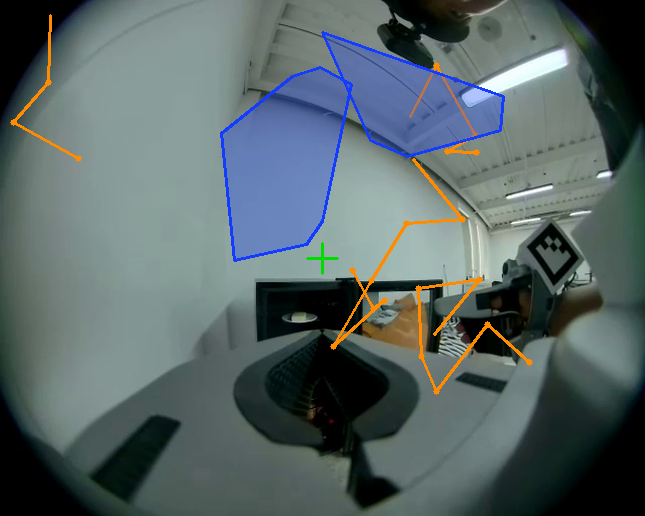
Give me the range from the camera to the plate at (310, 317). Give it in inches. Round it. approximately 26 in
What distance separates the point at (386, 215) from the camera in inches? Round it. approximately 60 in
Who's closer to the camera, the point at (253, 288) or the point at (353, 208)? the point at (253, 288)
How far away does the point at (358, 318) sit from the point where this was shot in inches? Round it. approximately 23 in
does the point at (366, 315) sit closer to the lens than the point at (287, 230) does yes
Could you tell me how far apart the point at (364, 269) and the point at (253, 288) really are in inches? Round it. approximately 36 in
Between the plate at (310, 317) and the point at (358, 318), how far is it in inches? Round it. approximately 8 in
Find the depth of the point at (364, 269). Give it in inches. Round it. approximately 53 in
